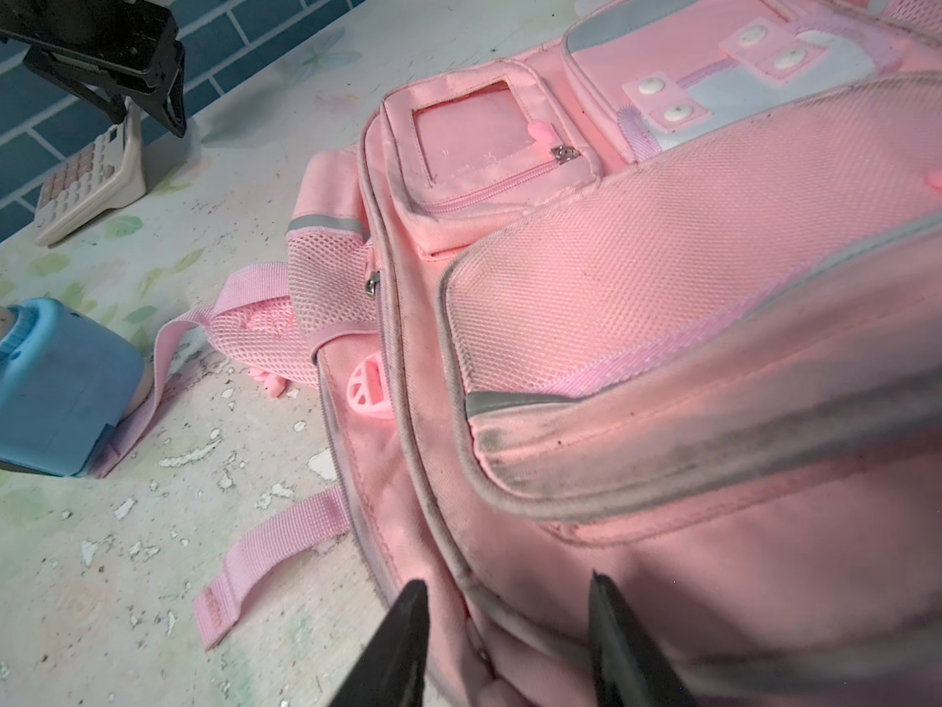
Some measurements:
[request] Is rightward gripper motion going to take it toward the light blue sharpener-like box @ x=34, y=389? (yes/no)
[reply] no
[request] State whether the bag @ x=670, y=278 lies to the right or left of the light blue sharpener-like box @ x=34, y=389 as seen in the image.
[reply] right
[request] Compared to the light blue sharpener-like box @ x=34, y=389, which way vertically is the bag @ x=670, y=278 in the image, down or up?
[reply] up
